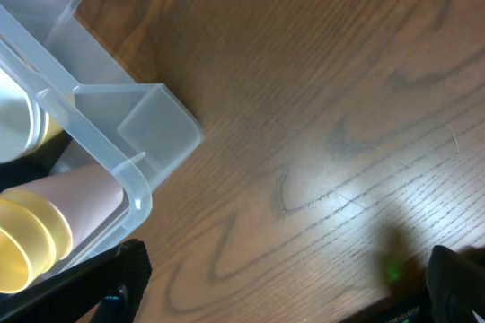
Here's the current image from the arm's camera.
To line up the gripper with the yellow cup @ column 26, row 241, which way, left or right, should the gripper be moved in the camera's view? left
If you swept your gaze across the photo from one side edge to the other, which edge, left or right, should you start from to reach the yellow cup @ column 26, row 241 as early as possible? left
